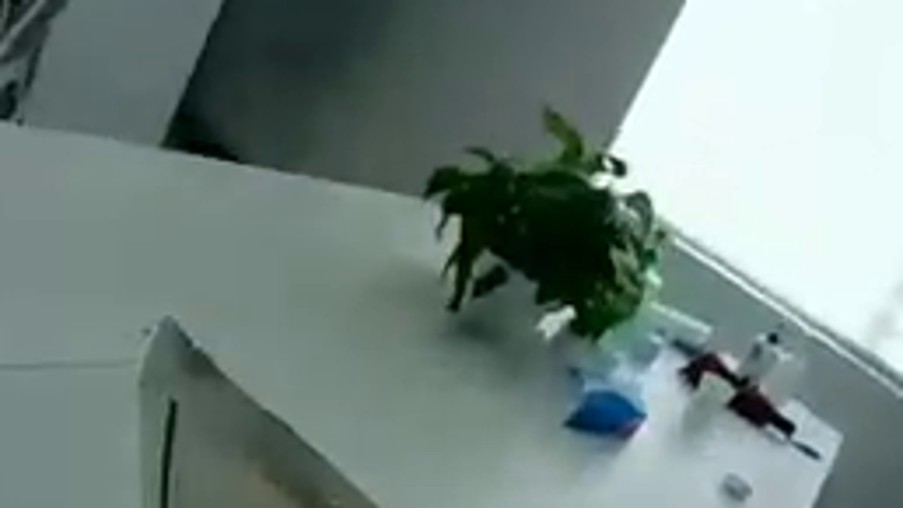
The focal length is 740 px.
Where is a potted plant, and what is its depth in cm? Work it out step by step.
Pixel: (558, 225)
Endpoints: (498, 157), (597, 338)
Apparent size = sqrt((597 - 498)**2 + (338 - 157)**2) = 206 px
Actual size ~ 34.3 cm
Distance = focal length * actual size / apparent size = 740 * 34.3 / 206 = 123.2 cm
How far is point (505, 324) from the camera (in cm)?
119.4
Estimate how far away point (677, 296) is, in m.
2.513
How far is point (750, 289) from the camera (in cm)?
236.1
